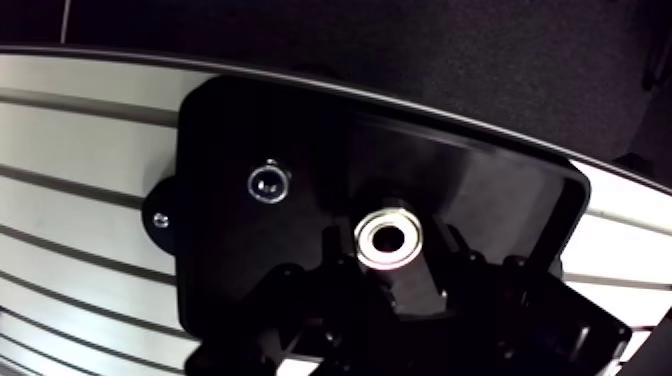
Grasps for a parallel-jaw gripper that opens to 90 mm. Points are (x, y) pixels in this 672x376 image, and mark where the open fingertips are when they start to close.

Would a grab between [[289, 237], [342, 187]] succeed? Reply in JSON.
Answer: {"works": false, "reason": "misses"}

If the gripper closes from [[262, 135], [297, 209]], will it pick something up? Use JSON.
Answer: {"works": true}

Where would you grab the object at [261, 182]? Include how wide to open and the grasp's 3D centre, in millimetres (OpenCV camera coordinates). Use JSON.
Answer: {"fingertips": [[225, 164], [313, 187]], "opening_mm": 41, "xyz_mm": [-23, -7, 169]}

